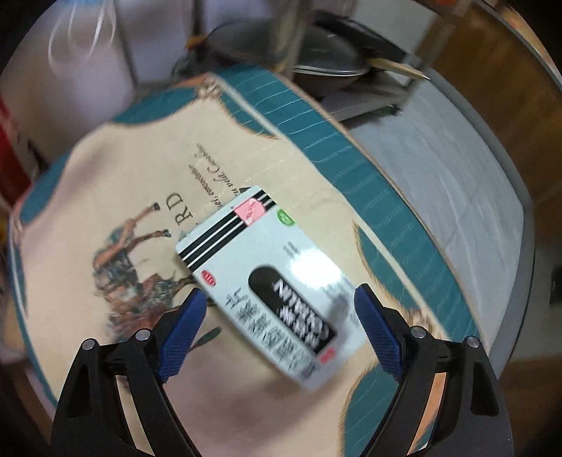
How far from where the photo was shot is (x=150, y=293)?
0.124 metres

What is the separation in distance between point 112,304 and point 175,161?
12.4cm

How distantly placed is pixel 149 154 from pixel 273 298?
0.523ft

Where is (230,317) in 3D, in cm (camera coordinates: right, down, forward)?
(-2.9, 4.8, 11.2)

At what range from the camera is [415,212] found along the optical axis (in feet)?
0.573

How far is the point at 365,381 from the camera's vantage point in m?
0.123

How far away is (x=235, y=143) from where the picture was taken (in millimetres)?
170

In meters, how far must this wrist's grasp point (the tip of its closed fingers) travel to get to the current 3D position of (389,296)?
0.083

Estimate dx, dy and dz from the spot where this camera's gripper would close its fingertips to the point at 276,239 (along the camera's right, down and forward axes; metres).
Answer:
(-0.004, -0.032, 0.000)

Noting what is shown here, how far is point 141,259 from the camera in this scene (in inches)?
5.12

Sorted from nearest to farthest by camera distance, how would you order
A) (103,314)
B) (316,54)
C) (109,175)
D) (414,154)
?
(103,314) < (109,175) < (316,54) < (414,154)

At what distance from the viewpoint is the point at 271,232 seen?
130 millimetres

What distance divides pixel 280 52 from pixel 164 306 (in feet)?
0.922

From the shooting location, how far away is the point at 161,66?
1.198 ft

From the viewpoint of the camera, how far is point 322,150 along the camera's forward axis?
179 mm

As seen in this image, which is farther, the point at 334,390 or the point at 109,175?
the point at 109,175

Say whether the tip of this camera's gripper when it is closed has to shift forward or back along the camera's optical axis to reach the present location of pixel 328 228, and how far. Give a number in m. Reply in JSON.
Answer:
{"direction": "forward", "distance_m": 0.028}

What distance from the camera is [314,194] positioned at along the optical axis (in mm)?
164

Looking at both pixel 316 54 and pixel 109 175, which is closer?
pixel 109 175

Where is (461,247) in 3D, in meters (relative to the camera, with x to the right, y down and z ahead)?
(0.519, 0.043, 0.462)

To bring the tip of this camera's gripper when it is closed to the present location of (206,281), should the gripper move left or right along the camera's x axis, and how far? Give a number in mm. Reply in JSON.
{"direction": "left", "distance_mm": 44}

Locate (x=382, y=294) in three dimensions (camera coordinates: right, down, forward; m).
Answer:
(0.076, 0.047, 0.145)

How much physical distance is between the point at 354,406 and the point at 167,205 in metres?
0.207

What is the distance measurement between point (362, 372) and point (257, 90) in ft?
0.900

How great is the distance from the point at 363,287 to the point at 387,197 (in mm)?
106

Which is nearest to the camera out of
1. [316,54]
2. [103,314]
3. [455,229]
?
[103,314]

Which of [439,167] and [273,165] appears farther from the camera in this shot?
[439,167]
